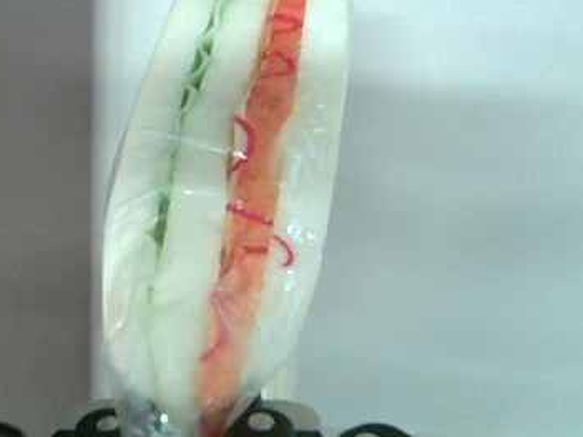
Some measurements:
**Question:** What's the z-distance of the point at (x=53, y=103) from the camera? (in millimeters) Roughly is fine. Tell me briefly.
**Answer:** It's 272 mm away.

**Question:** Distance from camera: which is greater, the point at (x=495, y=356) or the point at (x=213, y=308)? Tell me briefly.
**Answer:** That's the point at (x=495, y=356).

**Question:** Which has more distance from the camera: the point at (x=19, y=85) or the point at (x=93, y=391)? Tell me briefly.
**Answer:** It would be the point at (x=93, y=391).

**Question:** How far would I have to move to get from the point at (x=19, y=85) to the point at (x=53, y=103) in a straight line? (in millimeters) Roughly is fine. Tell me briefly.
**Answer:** I'd say 17 mm.

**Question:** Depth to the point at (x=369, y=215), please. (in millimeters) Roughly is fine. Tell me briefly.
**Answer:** I'd say 293 mm.

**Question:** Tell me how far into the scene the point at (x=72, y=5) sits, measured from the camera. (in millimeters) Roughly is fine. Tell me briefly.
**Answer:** Its depth is about 257 mm.

